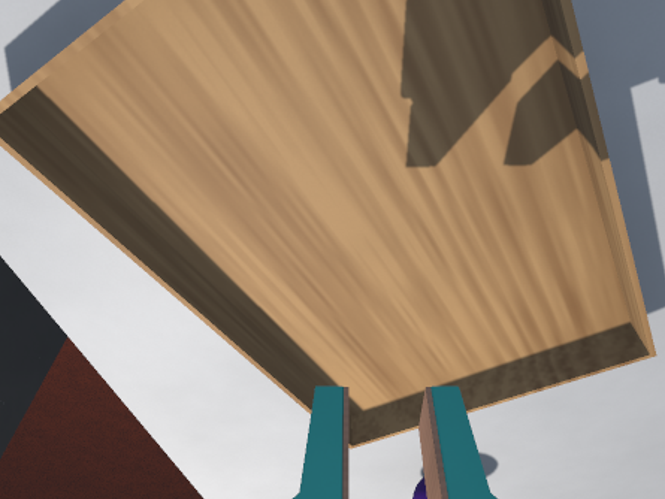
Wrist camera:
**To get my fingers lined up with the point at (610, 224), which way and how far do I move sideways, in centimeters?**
8.2 centimeters to the right, roughly.

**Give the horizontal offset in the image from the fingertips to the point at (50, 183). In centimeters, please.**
It comes to 10.1 centimeters to the left.

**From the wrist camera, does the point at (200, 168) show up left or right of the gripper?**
Going by the photo, left.

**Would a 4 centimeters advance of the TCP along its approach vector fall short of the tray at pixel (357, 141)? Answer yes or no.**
Yes.

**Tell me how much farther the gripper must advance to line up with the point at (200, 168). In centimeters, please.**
Approximately 7.1 centimeters.

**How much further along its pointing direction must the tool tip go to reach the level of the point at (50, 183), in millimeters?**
Estimated 52 millimeters.

